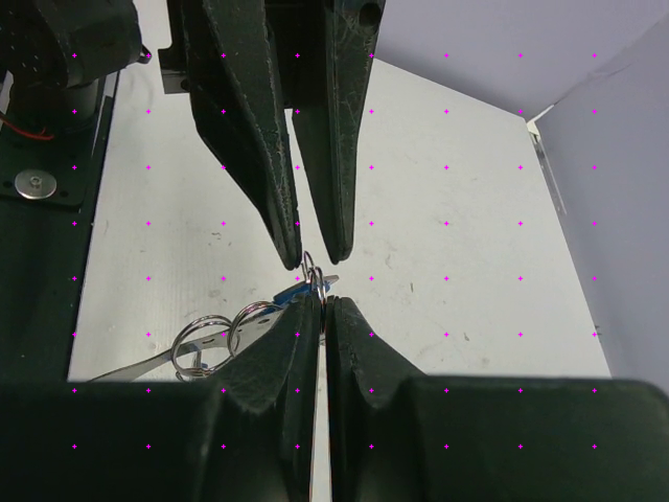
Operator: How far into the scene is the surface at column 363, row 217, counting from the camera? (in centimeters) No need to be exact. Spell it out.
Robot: fifty-six centimetres
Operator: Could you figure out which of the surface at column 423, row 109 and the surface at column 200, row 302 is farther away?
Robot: the surface at column 423, row 109
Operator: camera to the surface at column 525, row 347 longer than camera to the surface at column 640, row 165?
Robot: no
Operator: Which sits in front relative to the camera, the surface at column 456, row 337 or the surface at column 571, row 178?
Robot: the surface at column 456, row 337
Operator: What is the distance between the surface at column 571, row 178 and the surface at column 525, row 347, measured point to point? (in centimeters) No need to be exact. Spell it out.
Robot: thirty-nine centimetres
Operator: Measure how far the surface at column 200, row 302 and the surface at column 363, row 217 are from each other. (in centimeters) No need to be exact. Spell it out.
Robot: twenty-three centimetres
